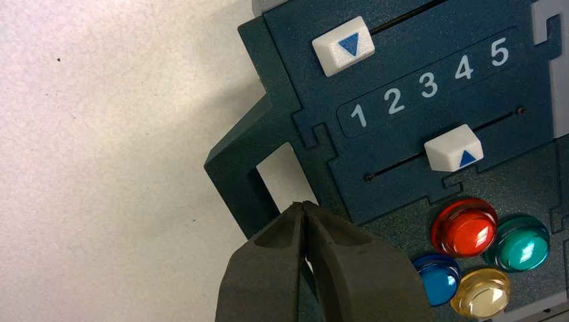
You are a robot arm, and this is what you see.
**Which of these is closer to the viewer: the point at (404, 82) or the point at (84, 288)? Tell me briefly.**
The point at (404, 82), I think.

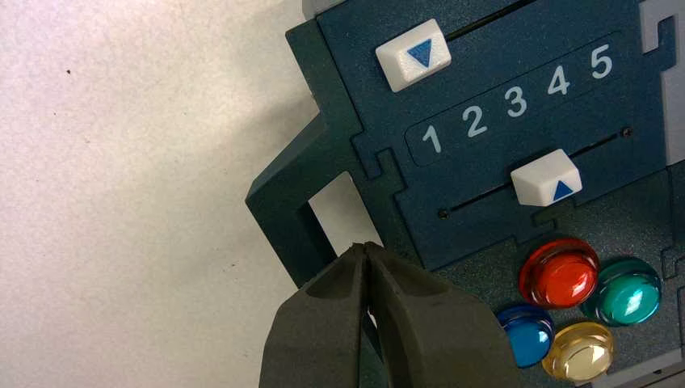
**Which of these is closer to the viewer: the point at (317, 241) or the point at (53, 124)? Tell me briefly.**
The point at (317, 241), I think.

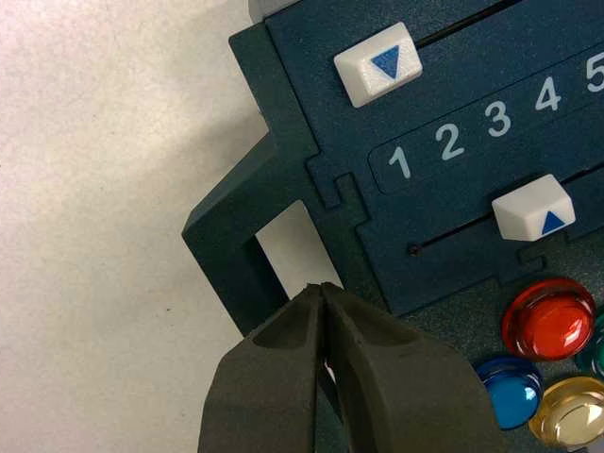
**Which of these is closer to the viewer: the point at (288, 273) or the point at (578, 86)? Tell me briefly.**
The point at (578, 86), I think.

